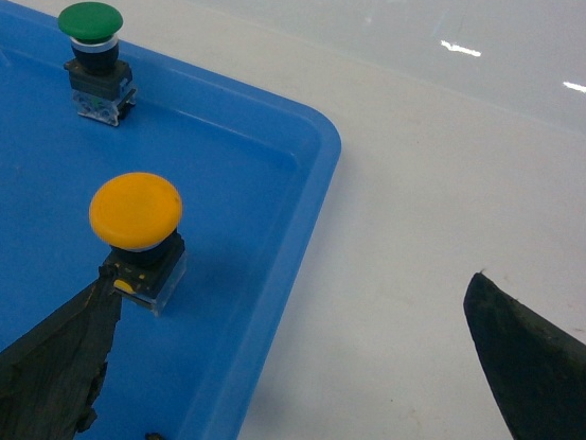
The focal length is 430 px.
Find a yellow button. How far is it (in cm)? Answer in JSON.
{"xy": [135, 209], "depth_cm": 17.5}
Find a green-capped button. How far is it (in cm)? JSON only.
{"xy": [92, 21], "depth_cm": 25.7}
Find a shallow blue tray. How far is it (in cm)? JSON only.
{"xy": [7, 166], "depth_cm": 27.7}
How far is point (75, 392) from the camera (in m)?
0.08
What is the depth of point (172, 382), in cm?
20.6
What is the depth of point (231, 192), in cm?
28.7
